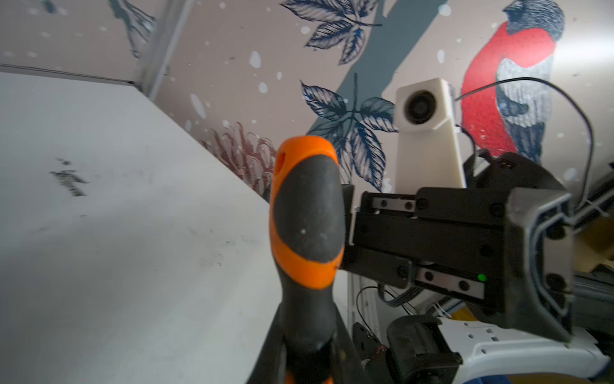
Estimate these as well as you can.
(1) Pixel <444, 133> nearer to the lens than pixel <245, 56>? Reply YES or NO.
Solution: YES
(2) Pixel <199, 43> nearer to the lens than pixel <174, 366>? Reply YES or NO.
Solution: NO
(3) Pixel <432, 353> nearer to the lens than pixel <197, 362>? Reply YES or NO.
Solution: NO
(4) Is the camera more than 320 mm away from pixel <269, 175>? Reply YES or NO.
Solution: YES
